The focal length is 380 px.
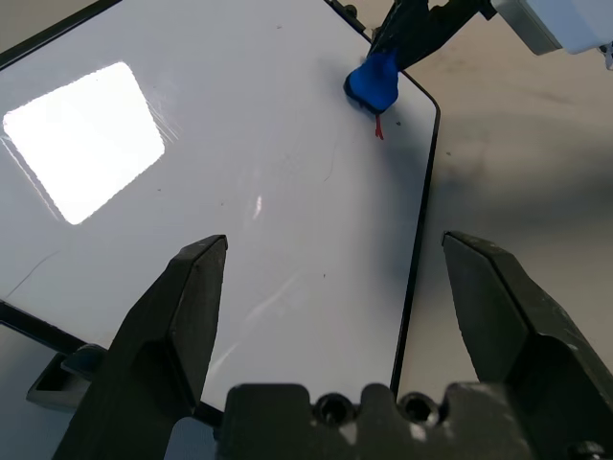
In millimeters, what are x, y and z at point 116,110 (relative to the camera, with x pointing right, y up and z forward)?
(-78, 50, 155)

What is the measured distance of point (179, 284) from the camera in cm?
8.8

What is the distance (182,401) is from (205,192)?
98 mm

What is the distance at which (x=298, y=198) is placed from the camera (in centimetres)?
19.3

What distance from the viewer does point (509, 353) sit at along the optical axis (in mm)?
81

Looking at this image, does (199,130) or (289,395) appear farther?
(199,130)

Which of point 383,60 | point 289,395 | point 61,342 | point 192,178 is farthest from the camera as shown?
point 383,60

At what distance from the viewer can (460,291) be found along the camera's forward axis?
4.14 inches

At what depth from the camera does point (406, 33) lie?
0.25m

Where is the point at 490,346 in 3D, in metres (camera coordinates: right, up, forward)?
(0.043, -0.027, 0.088)

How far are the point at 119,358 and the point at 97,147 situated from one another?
0.339 ft

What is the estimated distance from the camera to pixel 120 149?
0.493 ft

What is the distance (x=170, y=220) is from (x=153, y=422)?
0.296 ft

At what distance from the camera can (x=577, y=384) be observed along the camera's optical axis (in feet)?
0.22

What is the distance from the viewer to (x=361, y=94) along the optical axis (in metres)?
0.25

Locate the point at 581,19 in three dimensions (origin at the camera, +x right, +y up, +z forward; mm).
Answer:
(109, 84, 150)

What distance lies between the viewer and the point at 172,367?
0.08 m

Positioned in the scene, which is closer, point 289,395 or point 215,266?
point 289,395

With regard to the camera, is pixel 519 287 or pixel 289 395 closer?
pixel 289 395

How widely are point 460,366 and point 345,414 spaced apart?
0.13 meters

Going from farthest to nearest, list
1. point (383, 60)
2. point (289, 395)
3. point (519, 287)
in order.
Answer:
1. point (383, 60)
2. point (519, 287)
3. point (289, 395)

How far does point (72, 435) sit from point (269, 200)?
13.2 cm

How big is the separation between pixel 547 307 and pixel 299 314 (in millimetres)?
107
